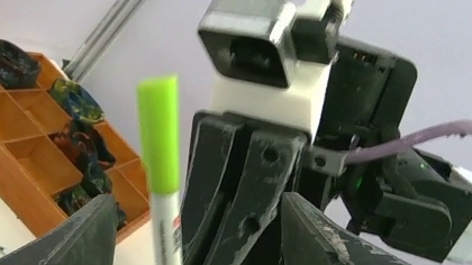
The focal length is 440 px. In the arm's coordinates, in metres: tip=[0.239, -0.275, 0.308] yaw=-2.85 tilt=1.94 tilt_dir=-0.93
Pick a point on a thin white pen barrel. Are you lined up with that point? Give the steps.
Thin white pen barrel: pixel (164, 206)
Where the gripper would land if lowered vertically: (173, 227)
Error right in the picture ~ -0.007 m
Error up in the picture ~ 0.002 m
Picture right, in the arm's axes = (cos(yaw), sin(yaw)) = (cos(-2.85), sin(-2.85)) = (-0.958, -0.287)
Picture up, in the arm's axes = (-sin(yaw), cos(yaw)) = (0.287, -0.958)
Move = error right * picture right + error up * picture up = -0.007 * (-0.958, -0.287) + 0.002 * (0.287, -0.958) = (0.007, 0.000) m
Goal = tip + move = (0.239, -0.275) + (0.007, 0.000) = (0.246, -0.275) m
Length of the move = sqrt(0.007**2 + 0.000**2) = 0.007 m
Lined up (within 0.02 m)? 0.007 < 0.02, so yes
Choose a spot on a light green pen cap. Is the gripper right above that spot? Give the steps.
Light green pen cap: pixel (156, 91)
Where the gripper would land if lowered vertically: (173, 227)
Error right in the picture ~ -0.035 m
Error up in the picture ~ -0.006 m (measured in the arm's xy plane; from this camera angle, the point appears above the landing spot)
Picture right, in the arm's axes = (cos(yaw), sin(yaw)) = (cos(-2.85), sin(-2.85)) = (-0.958, -0.287)
Picture up, in the arm's axes = (-sin(yaw), cos(yaw)) = (0.287, -0.958)
Move = error right * picture right + error up * picture up = -0.035 * (-0.958, -0.287) + (-0.006) * (0.287, -0.958) = (0.032, 0.016) m
Goal = tip + move = (0.239, -0.275) + (0.032, 0.016) = (0.271, -0.259) m
Length of the move = sqrt(0.032**2 + 0.016**2) = 0.036 m
Lined up (within 0.02 m)? 0.036 >= 0.02, so no
